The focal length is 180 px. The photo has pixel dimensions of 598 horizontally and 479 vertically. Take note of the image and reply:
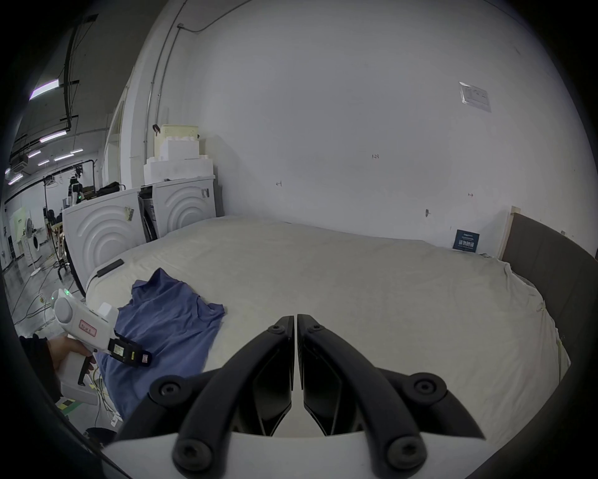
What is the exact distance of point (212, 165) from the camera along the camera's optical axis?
1.361m

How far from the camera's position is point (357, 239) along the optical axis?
35.35 inches

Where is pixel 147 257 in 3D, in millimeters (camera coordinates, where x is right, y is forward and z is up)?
(-733, 643, -85)

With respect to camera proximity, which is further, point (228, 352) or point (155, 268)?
point (155, 268)

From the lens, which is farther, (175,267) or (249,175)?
(249,175)

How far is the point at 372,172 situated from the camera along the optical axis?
0.923 m

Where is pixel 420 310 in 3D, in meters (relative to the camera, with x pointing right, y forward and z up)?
(0.328, 0.383, -0.192)

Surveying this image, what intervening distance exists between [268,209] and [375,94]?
1096 mm

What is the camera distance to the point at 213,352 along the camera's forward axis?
288 mm

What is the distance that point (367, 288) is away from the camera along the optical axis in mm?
495

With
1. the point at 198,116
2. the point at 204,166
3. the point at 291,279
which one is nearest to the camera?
the point at 291,279

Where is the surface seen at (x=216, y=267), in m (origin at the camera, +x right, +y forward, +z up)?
(-0.302, 0.598, -0.101)

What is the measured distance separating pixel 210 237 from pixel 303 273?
1.924 ft

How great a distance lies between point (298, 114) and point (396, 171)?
72.2cm

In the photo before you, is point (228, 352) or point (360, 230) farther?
point (360, 230)

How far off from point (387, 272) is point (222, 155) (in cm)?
155.3

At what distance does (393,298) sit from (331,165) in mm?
853

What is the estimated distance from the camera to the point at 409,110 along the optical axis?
2.272 feet

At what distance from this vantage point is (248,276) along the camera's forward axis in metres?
0.557

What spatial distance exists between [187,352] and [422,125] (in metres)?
1.338

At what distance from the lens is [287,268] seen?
23.83 inches

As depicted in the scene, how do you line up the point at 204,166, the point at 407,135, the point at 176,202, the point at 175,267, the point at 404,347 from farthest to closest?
1. the point at 204,166
2. the point at 176,202
3. the point at 407,135
4. the point at 175,267
5. the point at 404,347

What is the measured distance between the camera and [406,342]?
0.301m
